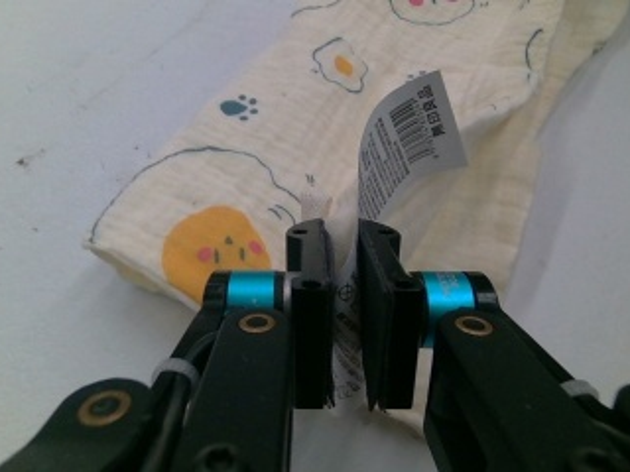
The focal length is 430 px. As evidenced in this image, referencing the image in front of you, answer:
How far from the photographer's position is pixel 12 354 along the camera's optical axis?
13.4 centimetres

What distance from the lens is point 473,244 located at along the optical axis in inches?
6.05

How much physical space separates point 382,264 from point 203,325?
36 mm

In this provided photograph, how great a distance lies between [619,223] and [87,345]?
0.196 m

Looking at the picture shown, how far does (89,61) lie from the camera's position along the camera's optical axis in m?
0.235

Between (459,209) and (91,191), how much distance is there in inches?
5.91

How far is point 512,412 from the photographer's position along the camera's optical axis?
53 mm

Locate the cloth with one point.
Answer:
(294, 126)

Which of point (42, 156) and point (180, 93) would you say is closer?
point (42, 156)

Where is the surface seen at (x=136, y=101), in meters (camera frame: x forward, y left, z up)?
(0.213, 0.091, 0.069)

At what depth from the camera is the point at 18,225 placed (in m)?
0.166

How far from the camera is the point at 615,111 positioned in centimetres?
20.7

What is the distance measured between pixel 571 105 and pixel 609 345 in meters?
0.127

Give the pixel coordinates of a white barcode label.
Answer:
(408, 122)

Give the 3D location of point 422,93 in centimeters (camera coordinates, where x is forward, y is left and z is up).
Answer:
(12.3, -3.1, 4.1)

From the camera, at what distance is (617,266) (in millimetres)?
154

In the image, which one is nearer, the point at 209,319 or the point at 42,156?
the point at 209,319

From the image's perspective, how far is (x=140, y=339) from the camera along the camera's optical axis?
13.7 centimetres
